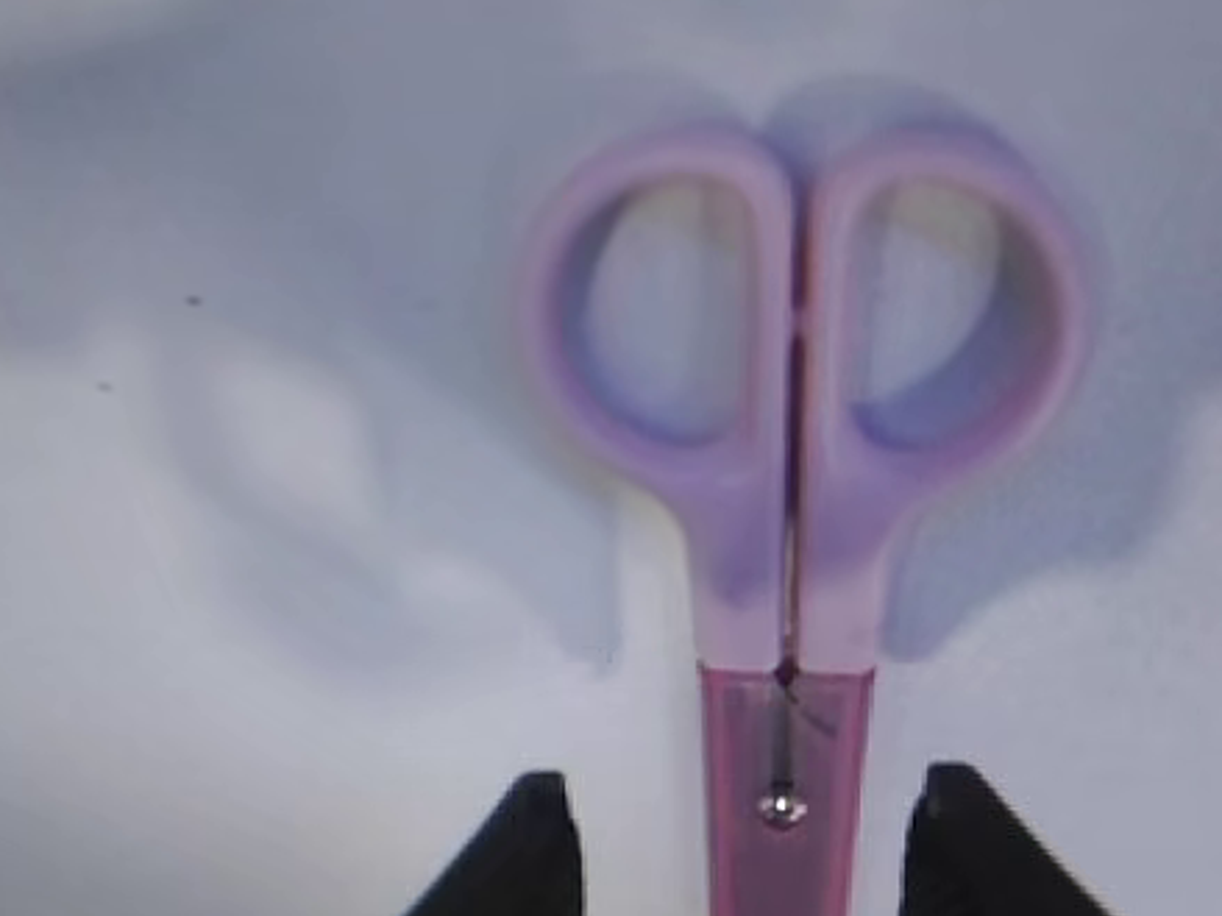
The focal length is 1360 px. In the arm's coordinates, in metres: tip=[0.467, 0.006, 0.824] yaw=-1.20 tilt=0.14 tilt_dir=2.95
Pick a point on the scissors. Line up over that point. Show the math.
Scissors: at (791, 505)
Spot straight below the gripper: (746, 638)
Gap right in the image ≈ 0.004 m
Gap up in the image ≈ 0.013 m
Image right, in the arm's axes = (cos(yaw), sin(yaw)) = (cos(-1.20), sin(-1.20)) = (0.362, -0.932)
Image up, in the arm's axes = (-sin(yaw), cos(yaw)) = (0.932, 0.362)
Move = gap right * image right + gap up * image up = 0.004 * (0.362, -0.932) + 0.013 * (0.932, 0.362) = (0.014, 0.001) m
Goal = tip + move = (0.467, 0.006) + (0.014, 0.001) = (0.481, 0.007) m
Length of the move = sqrt(0.014^2 + 0.001^2) = 0.014 m
Already lined up (within 0.02 m)? 0.014 < 0.02, so yes
